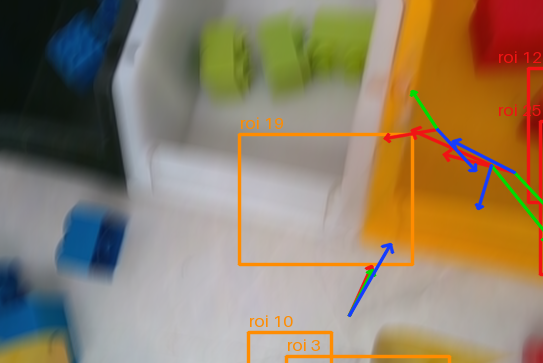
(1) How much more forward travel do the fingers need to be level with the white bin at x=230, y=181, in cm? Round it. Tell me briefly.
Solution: 14 centimetres in the pointing direction.
